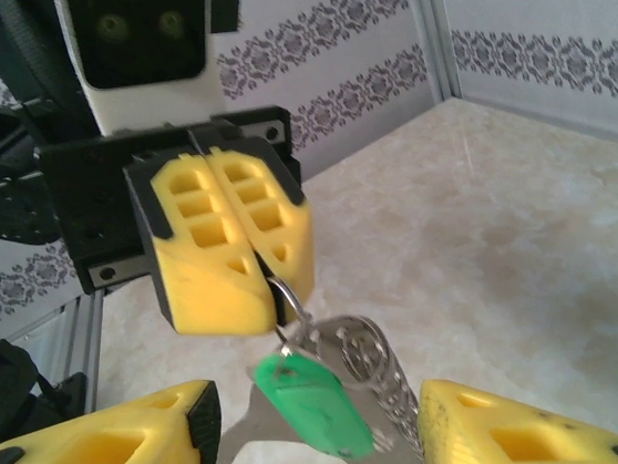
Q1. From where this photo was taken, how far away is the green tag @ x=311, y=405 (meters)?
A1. 0.117 metres

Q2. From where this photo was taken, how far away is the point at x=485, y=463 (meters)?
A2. 0.059 metres

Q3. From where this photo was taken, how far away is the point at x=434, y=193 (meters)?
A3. 0.588 metres

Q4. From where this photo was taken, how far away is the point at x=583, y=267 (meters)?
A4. 0.405 metres

